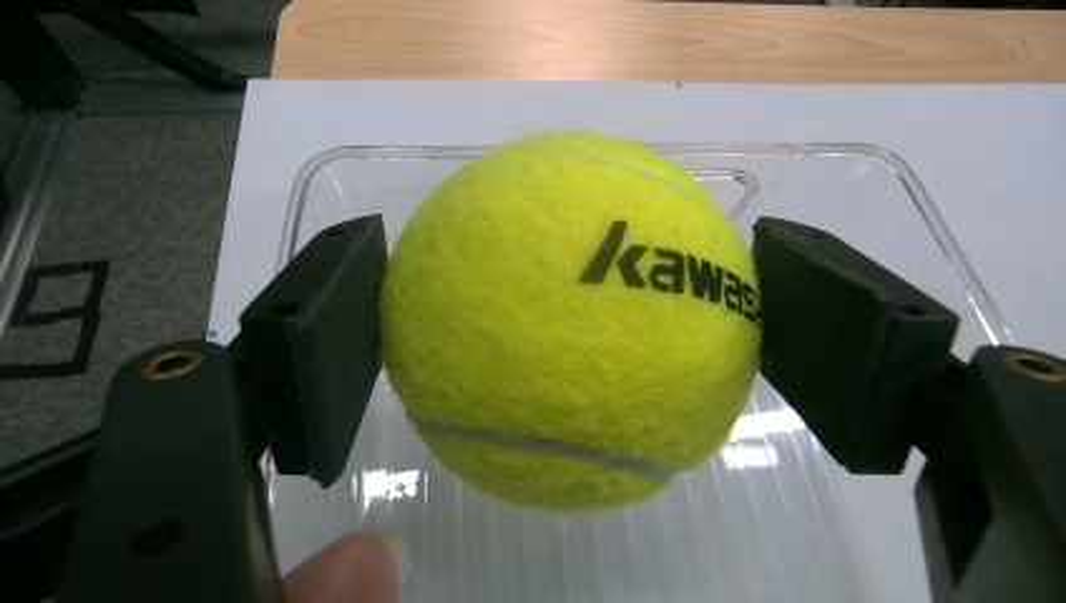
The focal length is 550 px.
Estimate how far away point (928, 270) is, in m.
0.139
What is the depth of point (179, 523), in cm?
4.8
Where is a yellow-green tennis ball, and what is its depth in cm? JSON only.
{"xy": [571, 317], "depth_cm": 6.3}
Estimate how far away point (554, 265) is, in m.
0.065
